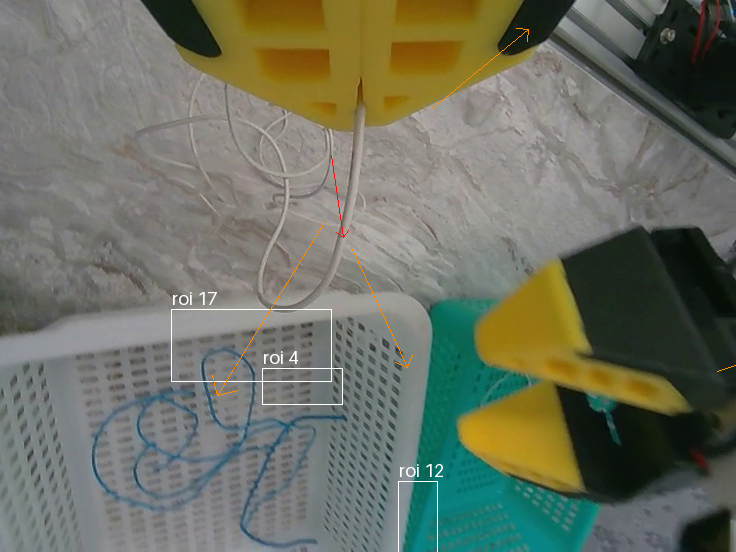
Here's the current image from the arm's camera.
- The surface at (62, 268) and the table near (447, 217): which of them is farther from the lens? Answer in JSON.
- {"result": "table near (447, 217)"}
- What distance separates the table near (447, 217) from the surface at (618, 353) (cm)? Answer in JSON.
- {"result_cm": 27.9}
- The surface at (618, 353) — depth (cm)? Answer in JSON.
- {"result_cm": 12.8}
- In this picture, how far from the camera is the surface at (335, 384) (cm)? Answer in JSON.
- {"result_cm": 38.4}
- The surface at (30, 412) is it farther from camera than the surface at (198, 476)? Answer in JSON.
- {"result": false}
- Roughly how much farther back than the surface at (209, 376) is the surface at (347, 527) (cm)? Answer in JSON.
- {"result_cm": 6.2}
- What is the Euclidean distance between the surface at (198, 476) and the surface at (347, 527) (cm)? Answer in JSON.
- {"result_cm": 14.3}
